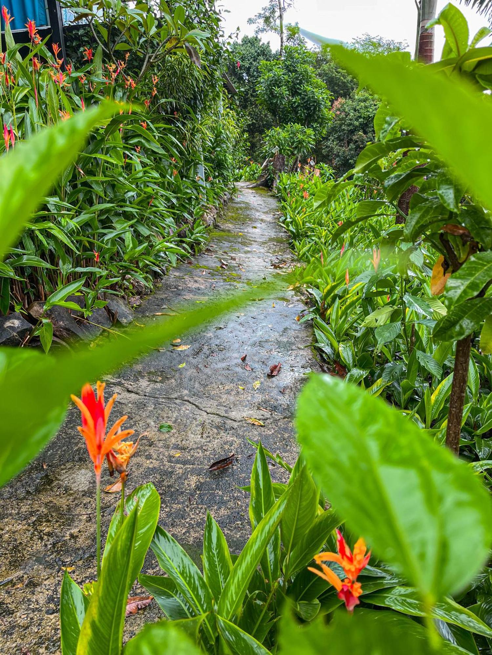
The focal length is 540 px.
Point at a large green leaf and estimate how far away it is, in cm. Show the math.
Location: (261, 509)
Edges: (258, 441), (273, 583)
Size in pixels = √((273 − 258)² + (583 − 441)²) = 143 px
True size ≈ 19.4 cm
Distance = focal length × true size ÷ size in pixels = 540 × 19.4 ÷ 143 = 73.3 cm
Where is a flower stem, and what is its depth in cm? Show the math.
Location: (98, 522)
Edges: (97, 473), (98, 578)
Size in pixels = √((98 − 97)² + (578 − 473)²) = 105 px
True size ≈ 8.8 cm
Distance = focal length × true size ÷ size in pixels = 540 × 8.8 ÷ 105 = 45.3 cm
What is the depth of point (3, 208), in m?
0.23
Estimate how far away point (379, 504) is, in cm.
23.7
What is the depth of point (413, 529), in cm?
23.5
